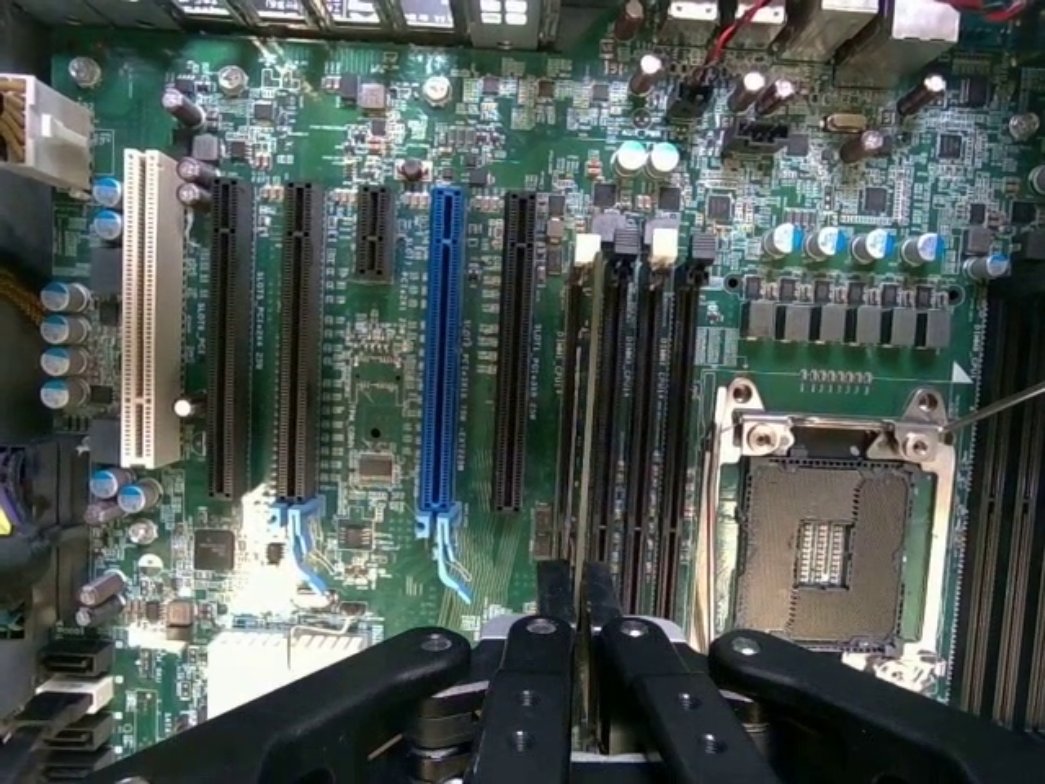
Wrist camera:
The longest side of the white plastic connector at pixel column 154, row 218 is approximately 8.4 centimeters.
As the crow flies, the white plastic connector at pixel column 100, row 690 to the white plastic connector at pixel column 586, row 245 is 18.8 centimeters.
